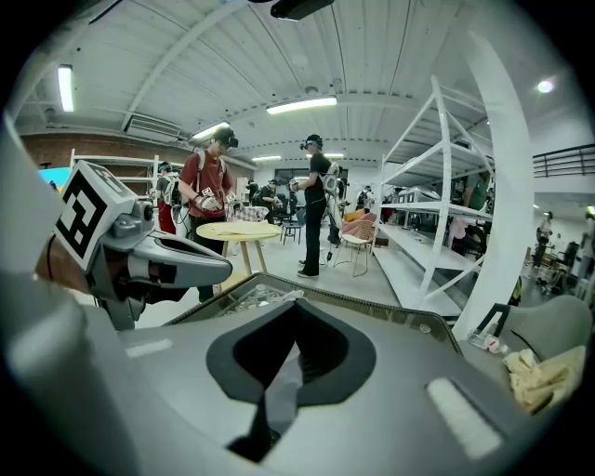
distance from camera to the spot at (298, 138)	383 cm.
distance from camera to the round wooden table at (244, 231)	87 cm.
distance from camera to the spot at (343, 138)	356 cm.
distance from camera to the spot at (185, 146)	310 cm.
